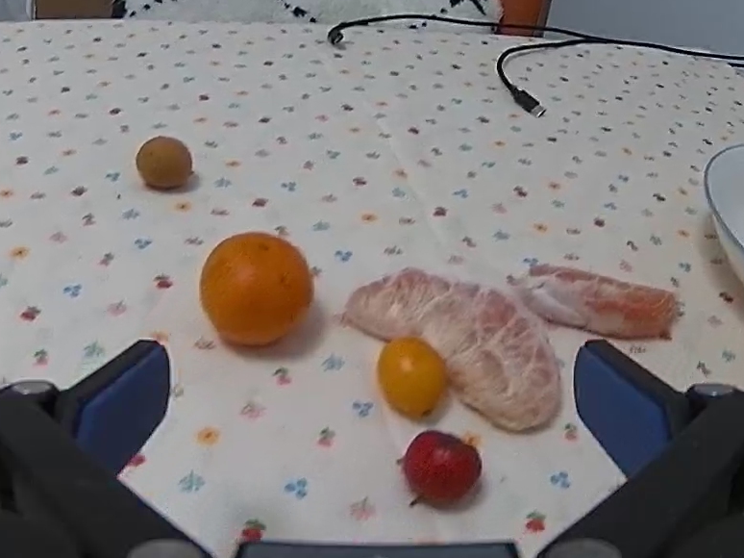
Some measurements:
Q1. For the round orange located at (x=258, y=286) to come late in a sideways sweep across the picture, which side should the sweep start on, right or left?
A1. Right

Q2. Poking the small brown fruit located at (x=161, y=160) so it moves toward the image's vertical centre line: right or left side?
A2. Left

Q3. Hit the small brown fruit located at (x=161, y=160) sideways toward the nearest side edge of the frame. Which way is that, right or left?
A3. Left

